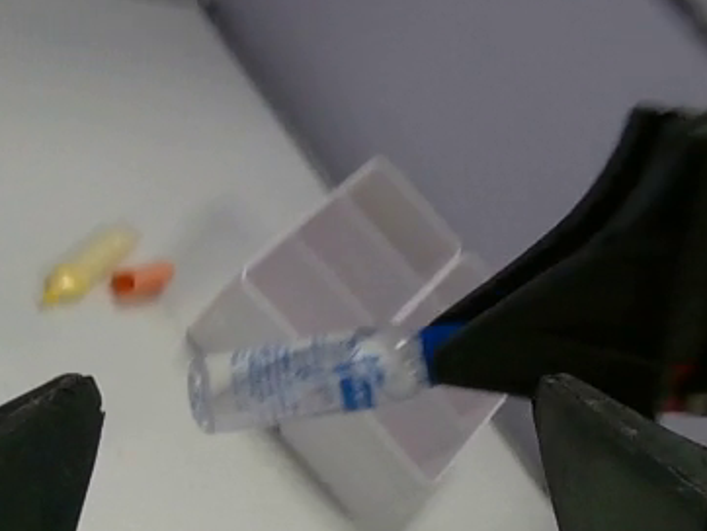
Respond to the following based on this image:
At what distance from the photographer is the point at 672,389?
25.2 cm

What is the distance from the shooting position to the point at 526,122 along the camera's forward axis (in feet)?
2.43

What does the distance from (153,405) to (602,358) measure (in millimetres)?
302

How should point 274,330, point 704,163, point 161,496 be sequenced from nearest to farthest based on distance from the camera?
point 704,163 < point 161,496 < point 274,330

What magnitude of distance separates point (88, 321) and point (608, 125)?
48.5 centimetres

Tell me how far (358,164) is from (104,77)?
0.959 ft

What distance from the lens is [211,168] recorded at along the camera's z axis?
67.3 cm

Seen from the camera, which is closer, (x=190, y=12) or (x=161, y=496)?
(x=161, y=496)

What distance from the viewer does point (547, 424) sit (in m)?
0.14

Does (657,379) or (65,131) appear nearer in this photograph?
(657,379)

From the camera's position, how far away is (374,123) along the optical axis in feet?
2.69

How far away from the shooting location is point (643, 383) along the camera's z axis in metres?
0.26

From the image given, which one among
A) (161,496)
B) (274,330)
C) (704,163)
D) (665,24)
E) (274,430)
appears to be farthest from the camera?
(665,24)

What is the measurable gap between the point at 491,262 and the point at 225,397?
0.54m

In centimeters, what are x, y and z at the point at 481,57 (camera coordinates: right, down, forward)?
(12.4, -20.1, 75.3)

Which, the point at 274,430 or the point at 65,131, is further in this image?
the point at 65,131

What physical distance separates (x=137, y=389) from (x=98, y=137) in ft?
0.74

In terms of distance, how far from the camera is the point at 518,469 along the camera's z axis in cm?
71.6

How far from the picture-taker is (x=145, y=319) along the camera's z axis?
509mm

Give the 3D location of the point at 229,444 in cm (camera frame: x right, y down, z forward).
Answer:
(-8.1, 11.6, 49.0)

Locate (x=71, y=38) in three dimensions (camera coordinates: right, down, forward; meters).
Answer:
(-0.237, -0.191, 0.646)

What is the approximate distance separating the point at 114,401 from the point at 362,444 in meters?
0.16

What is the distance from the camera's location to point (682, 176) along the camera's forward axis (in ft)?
0.77
